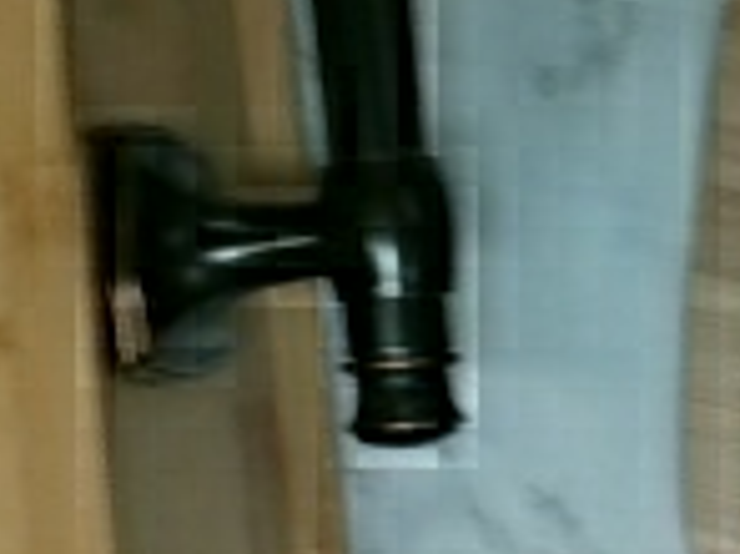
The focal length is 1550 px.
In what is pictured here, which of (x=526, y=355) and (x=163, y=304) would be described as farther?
(x=526, y=355)

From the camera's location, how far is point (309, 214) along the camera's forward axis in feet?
1.031

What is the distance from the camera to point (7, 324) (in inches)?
11.28

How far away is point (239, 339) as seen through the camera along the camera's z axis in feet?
1.166

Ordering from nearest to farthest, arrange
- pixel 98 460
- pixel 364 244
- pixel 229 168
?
1. pixel 98 460
2. pixel 364 244
3. pixel 229 168

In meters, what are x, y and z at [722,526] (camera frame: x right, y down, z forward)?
(0.083, 0.059, 0.361)

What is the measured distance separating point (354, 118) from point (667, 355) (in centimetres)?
11.4

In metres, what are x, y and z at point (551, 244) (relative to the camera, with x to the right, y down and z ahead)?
(0.045, -0.008, 0.388)

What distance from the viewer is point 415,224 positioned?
1.006 feet

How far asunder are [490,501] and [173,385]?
10.6 centimetres

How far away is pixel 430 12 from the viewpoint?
0.398 m

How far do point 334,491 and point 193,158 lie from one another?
10.5 centimetres

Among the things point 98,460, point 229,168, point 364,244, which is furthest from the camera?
point 229,168

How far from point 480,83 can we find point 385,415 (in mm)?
119

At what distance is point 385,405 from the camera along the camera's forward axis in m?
0.306

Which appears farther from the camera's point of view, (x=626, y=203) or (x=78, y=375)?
(x=626, y=203)

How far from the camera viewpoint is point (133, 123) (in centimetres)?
31.9

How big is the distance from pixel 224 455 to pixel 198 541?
2.6cm

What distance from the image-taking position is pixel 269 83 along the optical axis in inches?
15.46

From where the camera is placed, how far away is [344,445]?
0.404 m

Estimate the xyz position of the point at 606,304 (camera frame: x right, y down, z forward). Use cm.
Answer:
(5.9, 0.7, 38.4)

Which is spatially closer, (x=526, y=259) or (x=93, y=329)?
(x=93, y=329)

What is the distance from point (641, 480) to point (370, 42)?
0.138 metres
